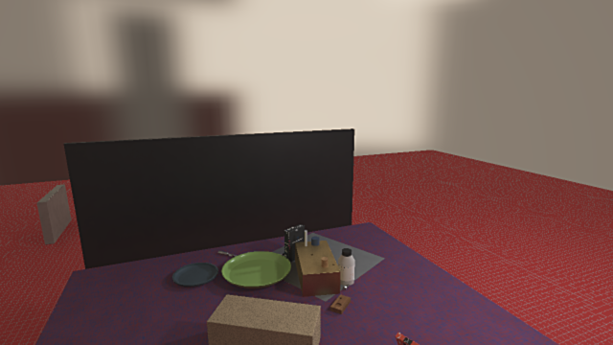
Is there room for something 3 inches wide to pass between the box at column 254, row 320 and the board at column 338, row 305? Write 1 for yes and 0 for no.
1

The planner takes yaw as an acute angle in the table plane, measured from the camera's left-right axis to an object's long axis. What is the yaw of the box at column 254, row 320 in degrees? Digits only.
11

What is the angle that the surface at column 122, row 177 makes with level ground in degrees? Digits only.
90

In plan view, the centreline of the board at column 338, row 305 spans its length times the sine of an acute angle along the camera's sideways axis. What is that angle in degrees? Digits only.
29

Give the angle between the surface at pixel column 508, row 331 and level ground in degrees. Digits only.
0

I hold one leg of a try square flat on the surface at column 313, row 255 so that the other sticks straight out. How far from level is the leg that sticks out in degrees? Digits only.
90

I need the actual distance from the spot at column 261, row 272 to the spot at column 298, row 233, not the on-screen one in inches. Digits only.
7

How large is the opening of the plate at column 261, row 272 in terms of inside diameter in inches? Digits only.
8

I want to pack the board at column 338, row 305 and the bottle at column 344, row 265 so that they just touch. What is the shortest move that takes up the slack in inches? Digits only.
3

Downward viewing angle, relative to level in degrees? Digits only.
14

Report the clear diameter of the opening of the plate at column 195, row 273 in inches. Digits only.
5

